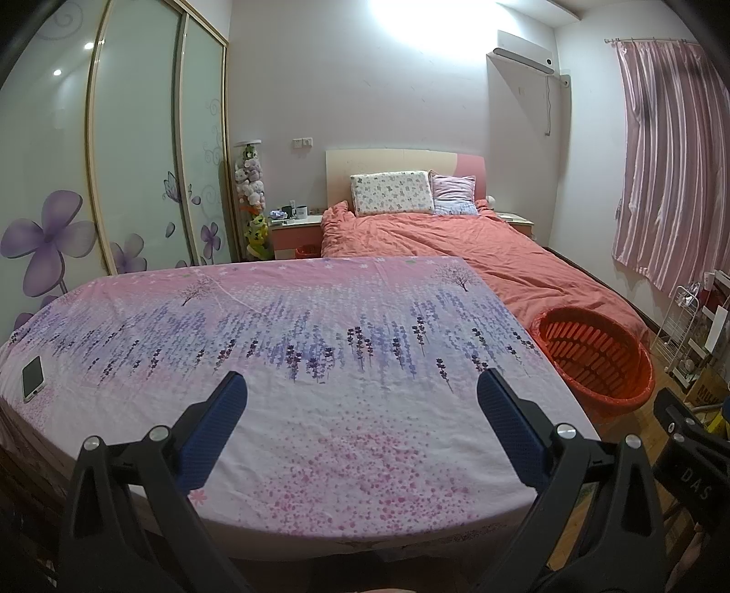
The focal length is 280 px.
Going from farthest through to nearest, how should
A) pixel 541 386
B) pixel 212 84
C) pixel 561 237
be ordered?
pixel 561 237 → pixel 212 84 → pixel 541 386

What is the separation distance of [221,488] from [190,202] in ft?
5.891

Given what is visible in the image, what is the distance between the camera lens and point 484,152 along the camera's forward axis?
89.68 inches

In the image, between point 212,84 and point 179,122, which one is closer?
point 179,122

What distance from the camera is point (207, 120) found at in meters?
1.544

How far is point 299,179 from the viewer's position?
2.234m

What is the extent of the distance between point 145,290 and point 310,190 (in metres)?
1.985

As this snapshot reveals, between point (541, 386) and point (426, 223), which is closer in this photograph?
point (541, 386)

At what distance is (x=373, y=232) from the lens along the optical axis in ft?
5.652

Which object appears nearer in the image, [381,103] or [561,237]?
[381,103]

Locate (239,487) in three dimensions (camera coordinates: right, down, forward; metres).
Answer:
(-0.111, 0.169, 0.190)

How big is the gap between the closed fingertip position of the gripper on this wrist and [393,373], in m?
0.209

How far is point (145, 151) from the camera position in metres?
0.945

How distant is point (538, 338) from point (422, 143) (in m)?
2.338

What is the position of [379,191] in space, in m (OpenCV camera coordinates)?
(0.127, -0.844, 2.117)

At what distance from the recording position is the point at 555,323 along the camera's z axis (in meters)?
0.472

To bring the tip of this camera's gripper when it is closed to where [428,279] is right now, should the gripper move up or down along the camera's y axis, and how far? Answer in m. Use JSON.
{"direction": "up", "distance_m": 0.072}

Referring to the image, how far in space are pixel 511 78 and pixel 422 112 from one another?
116.2 cm

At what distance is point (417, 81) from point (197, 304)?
255.1 centimetres

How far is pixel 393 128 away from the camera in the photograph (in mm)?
2116

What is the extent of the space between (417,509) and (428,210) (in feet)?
7.324

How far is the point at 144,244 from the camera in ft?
3.446

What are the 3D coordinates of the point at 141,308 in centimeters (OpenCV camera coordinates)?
(-47.5, 2.1, 46.2)

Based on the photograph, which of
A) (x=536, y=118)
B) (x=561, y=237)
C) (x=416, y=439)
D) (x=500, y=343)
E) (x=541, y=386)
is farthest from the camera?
(x=561, y=237)

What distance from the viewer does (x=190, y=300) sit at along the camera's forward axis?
1.605ft

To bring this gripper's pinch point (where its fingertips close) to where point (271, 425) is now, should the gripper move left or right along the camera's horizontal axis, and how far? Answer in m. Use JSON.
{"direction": "left", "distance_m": 0.095}

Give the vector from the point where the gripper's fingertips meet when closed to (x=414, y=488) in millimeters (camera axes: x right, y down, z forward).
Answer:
(44, 129, 67)
